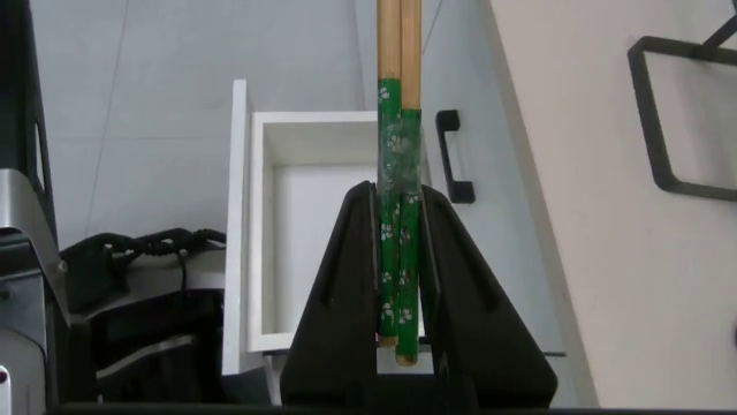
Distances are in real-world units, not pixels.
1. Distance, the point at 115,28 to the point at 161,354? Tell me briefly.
Approximately 118.0 centimeters.
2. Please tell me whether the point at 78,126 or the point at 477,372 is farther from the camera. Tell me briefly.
The point at 78,126 lies farther out.
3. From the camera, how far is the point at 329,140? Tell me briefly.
Looks like 60.1 centimeters.
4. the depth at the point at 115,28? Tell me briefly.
I'd say 131.0 centimeters.
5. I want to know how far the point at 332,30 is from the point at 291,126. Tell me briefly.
About 92.1 centimeters.
